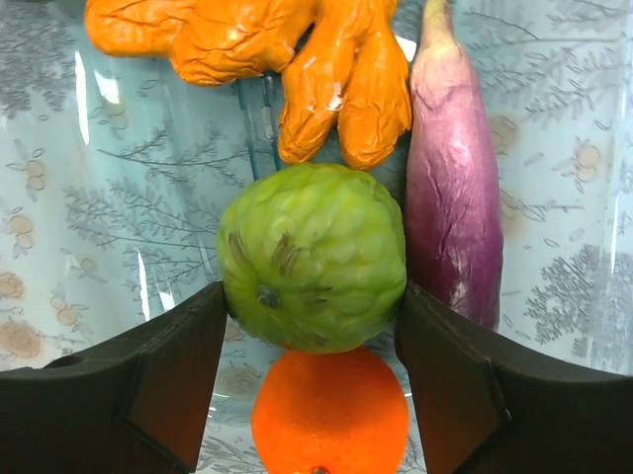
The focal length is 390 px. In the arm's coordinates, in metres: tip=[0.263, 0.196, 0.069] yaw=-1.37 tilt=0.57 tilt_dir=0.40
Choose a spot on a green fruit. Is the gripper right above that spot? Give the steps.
Green fruit: pixel (311, 246)
Where the gripper would land: (313, 291)
Error right in the image ~ 0.002 m
Error up in the image ~ 0.027 m
Image right, in the arm's axes = (cos(yaw), sin(yaw)) = (cos(-1.37), sin(-1.37)) = (0.199, -0.980)
Image up, in the arm's axes = (-sin(yaw), cos(yaw)) = (0.980, 0.199)
Move = error right * image right + error up * image up = 0.002 * (0.199, -0.980) + 0.027 * (0.980, 0.199) = (0.027, 0.003) m
Target = tip + move = (0.263, 0.196) + (0.027, 0.003) = (0.290, 0.199) m
Length of the move = sqrt(0.027**2 + 0.003**2) = 0.027 m
Lined up (within 0.02 m)? 0.027 >= 0.02, so no
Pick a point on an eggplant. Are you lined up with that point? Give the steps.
Eggplant: pixel (453, 221)
Where the gripper would land: (313, 291)
Error right in the image ~ 0.052 m
Error up in the image ~ 0.025 m
Image right, in the arm's axes = (cos(yaw), sin(yaw)) = (cos(-1.37), sin(-1.37)) = (0.199, -0.980)
Image up, in the arm's axes = (-sin(yaw), cos(yaw)) = (0.980, 0.199)
Move = error right * image right + error up * image up = 0.052 * (0.199, -0.980) + 0.025 * (0.980, 0.199) = (0.035, -0.046) m
Target = tip + move = (0.263, 0.196) + (0.035, -0.046) = (0.298, 0.150) m
Length of the move = sqrt(0.035**2 + (-0.046)**2) = 0.058 m
Lined up (within 0.02 m)? 0.058 >= 0.02, so no
